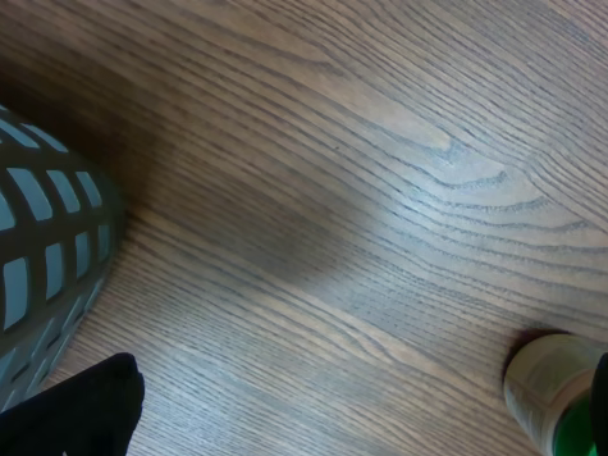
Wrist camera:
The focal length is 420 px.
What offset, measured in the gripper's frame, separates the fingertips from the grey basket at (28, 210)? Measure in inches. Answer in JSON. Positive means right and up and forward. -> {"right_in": -3.9, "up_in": 0.8, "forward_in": 1.9}
